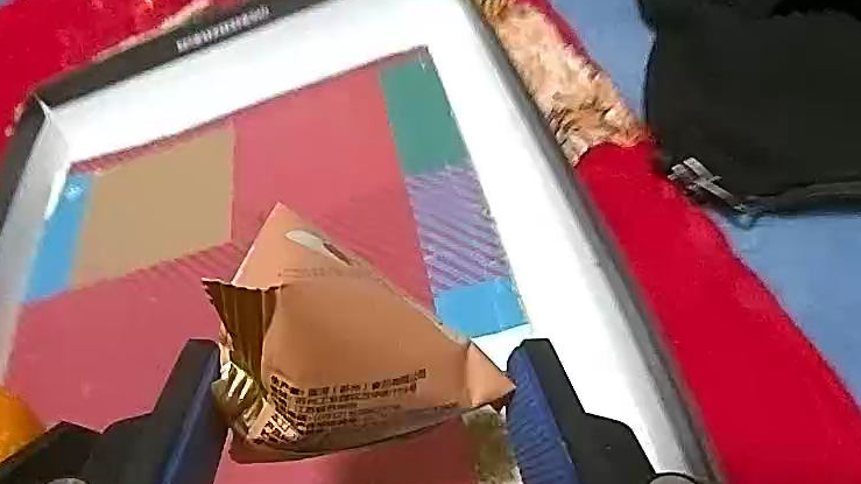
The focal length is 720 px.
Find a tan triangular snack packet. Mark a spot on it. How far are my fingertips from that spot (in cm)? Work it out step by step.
Where the fingertips would meet: pixel (370, 371), depth ≈ 12.9 cm
Tan triangular snack packet: pixel (332, 357), depth ≈ 10.4 cm
Ahead = object depth - fingertip depth = 10.4 - 12.9 = -2.5 cm
Right of the fingertips ≈ -0.6 cm
Down from the fingertips ≈ -0.9 cm
Straight-line distance = √(ahead² + right² + down²) = √((-2.5)² + (-0.6)² + (-0.9)²) = 2.7 cm
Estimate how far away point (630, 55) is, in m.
0.292
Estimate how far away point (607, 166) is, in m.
0.221
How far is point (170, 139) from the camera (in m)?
0.313
